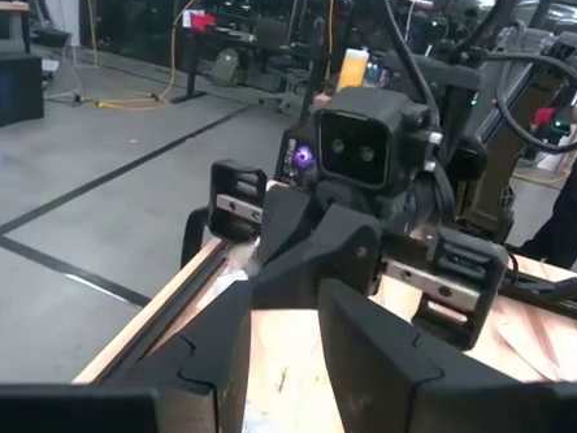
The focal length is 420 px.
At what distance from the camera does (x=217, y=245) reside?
67.2 cm

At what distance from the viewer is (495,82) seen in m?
0.41

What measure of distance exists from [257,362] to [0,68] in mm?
3521

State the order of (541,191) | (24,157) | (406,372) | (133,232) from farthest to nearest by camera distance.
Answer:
(541,191) > (24,157) > (133,232) > (406,372)

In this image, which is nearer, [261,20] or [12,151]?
[12,151]

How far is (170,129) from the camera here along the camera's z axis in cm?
383.6

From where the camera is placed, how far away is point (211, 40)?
462.5 cm

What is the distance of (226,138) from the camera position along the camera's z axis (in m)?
3.92

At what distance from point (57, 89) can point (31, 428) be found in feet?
15.70

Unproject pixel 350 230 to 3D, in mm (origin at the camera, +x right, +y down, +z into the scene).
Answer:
(31, 8, 223)

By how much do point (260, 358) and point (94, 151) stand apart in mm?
3045

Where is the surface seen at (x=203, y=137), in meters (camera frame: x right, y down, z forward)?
(-0.789, -0.728, 3.831)

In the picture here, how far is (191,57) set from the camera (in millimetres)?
4780

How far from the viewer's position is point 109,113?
3886mm

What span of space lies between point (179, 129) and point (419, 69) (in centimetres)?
384.6

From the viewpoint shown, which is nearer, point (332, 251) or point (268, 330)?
point (332, 251)

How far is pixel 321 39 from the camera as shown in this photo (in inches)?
173.85

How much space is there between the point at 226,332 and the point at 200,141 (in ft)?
12.41

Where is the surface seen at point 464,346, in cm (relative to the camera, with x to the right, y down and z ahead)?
(9.0, 6.7, 22.3)

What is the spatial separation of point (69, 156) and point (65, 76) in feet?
6.68

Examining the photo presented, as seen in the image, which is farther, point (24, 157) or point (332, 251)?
point (24, 157)

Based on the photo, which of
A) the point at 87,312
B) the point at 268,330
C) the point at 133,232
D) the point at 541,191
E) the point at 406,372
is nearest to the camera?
the point at 406,372

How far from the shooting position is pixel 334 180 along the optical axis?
10.21 inches
